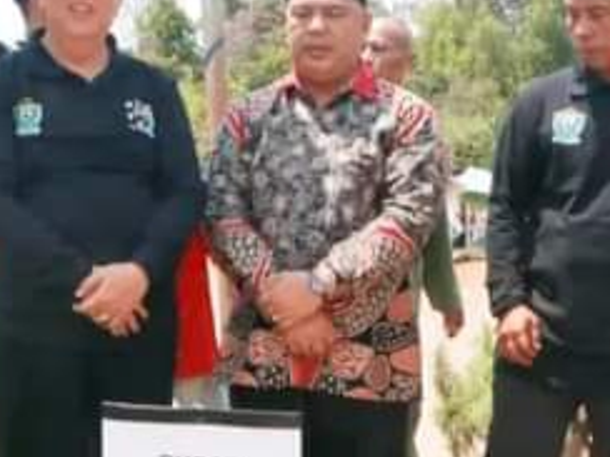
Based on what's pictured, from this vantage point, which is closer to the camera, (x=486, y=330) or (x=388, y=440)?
(x=388, y=440)

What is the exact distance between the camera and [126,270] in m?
3.73

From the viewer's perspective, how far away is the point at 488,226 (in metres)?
4.62

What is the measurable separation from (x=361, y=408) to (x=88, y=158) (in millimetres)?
1050

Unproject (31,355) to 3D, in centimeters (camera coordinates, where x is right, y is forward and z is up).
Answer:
(-72, 390, -33)

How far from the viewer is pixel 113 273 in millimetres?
3713

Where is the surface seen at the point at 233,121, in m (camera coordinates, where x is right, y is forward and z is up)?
(-0.20, 4.30, 0.31)

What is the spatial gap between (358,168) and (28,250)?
98cm

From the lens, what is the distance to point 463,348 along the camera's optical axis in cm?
1554

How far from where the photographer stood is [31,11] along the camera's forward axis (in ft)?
15.6

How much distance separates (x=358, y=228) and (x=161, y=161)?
588mm

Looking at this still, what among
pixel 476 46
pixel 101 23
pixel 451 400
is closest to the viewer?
pixel 101 23

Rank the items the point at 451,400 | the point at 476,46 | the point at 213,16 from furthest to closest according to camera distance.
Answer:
the point at 476,46
the point at 451,400
the point at 213,16

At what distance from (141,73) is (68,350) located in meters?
0.77

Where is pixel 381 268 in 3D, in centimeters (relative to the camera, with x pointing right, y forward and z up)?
(20, 408, -11)

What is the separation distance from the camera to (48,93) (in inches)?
153

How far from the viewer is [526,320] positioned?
4.45 m

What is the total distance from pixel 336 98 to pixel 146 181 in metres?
0.62

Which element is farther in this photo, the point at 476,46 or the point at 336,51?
the point at 476,46

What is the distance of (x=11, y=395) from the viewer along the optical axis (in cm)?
392

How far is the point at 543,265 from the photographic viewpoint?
4.48 meters

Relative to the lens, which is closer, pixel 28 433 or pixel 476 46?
pixel 28 433

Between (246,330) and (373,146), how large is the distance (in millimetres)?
636
